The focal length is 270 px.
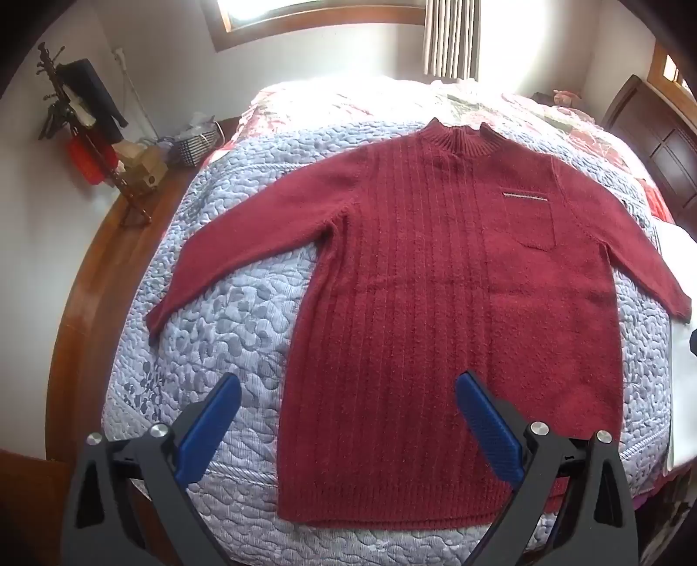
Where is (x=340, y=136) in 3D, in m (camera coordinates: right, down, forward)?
(-0.016, -0.319, 0.464)

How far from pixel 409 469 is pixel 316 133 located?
57.6cm

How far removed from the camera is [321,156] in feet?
1.473

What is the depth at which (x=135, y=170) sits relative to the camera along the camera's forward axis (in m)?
1.464

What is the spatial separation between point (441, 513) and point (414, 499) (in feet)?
0.126

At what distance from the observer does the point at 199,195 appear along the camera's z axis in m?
0.554

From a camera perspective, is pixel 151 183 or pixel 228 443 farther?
pixel 151 183

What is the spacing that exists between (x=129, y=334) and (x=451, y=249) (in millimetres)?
638

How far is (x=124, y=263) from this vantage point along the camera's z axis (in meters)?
1.382

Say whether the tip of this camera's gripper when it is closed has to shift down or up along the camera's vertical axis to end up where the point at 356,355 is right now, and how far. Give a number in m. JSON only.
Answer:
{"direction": "down", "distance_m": 0.029}

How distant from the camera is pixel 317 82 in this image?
1.023m

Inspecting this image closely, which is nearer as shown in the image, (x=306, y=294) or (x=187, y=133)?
(x=306, y=294)

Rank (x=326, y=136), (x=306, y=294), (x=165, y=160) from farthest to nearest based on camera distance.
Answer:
(x=165, y=160), (x=326, y=136), (x=306, y=294)

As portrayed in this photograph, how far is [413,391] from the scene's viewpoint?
0.264 m

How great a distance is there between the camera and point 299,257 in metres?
0.355

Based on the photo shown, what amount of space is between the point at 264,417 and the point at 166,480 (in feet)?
0.806

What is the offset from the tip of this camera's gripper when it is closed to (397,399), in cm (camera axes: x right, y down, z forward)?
(5.2, 7.2, 13.2)

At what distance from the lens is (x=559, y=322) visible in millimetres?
272

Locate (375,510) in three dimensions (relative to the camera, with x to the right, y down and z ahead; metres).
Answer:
(0.029, 0.228, 0.217)

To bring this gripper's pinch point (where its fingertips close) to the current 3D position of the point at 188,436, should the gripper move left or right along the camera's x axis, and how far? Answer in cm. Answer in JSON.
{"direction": "left", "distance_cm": 5.0}

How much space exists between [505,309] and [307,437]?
274 mm

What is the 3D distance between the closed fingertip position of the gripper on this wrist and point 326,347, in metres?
0.162

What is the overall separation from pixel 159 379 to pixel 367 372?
1.117 ft

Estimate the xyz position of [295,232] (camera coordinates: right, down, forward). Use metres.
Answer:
(-0.072, -0.088, 0.358)

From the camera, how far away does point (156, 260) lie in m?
0.515

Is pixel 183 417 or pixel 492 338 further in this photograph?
pixel 492 338

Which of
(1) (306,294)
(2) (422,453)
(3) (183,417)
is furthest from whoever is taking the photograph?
(1) (306,294)
